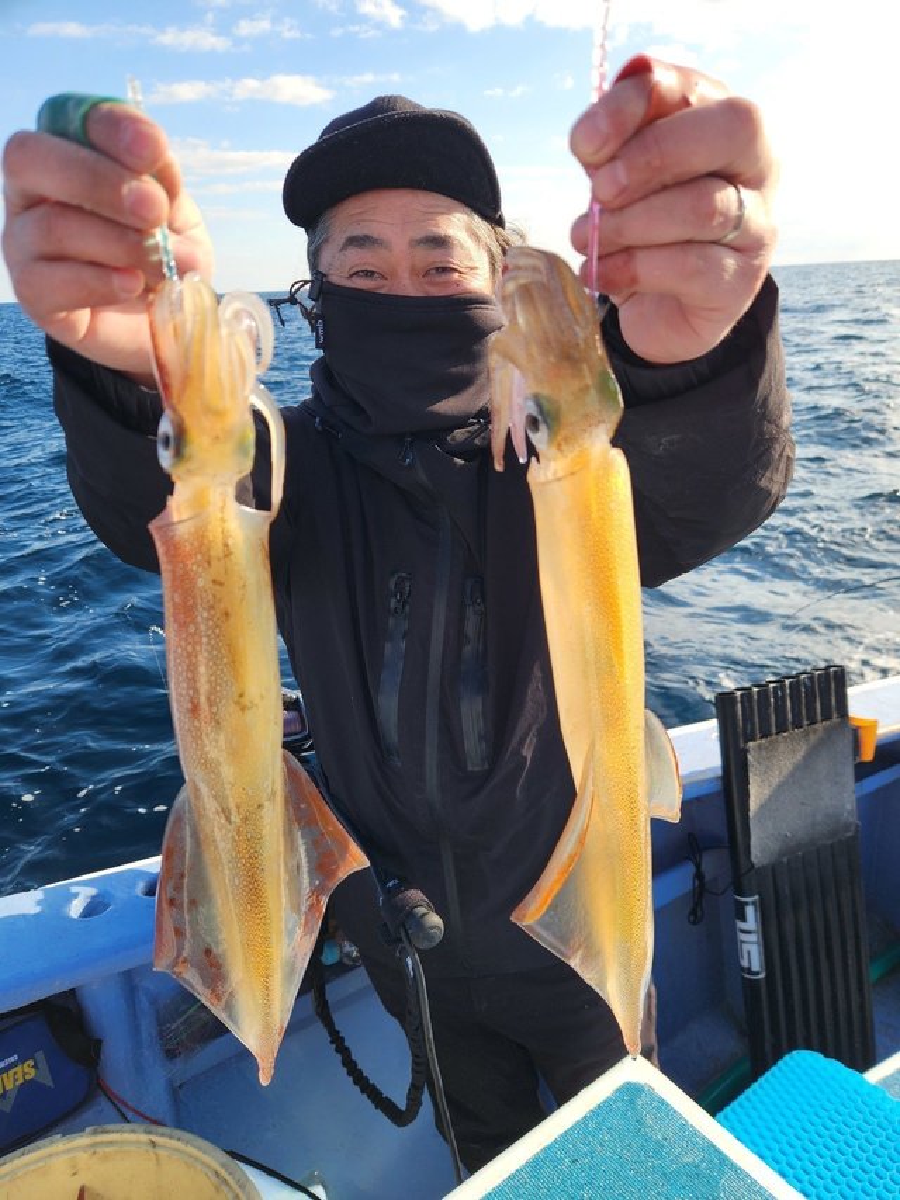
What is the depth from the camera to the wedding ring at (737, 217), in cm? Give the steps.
Edge pixels: (739, 184), (724, 246)
Real size parallel to the image plane: about 2.2 cm
Size in pixels = sqrt((739 - 724)^2 + (246 - 184)^2) = 64 px
Focal length: about 800 px
Distance from the camera = focal length * real size / size in pixels = 800 * 2.2 / 64 = 27.5 cm
